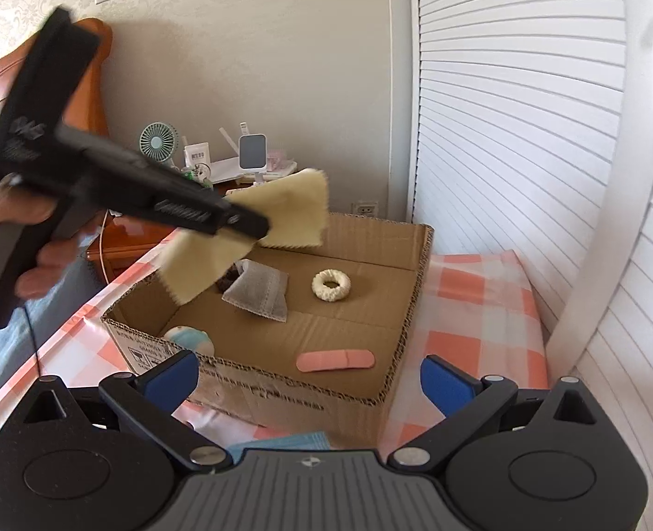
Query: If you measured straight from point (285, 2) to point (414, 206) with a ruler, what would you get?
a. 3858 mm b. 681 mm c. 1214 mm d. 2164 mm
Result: b.
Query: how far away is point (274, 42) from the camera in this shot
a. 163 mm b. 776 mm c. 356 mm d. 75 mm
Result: b.
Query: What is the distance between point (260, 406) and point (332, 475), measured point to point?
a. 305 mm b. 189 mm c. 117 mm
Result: b.
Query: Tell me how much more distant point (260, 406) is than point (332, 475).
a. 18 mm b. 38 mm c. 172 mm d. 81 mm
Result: c.
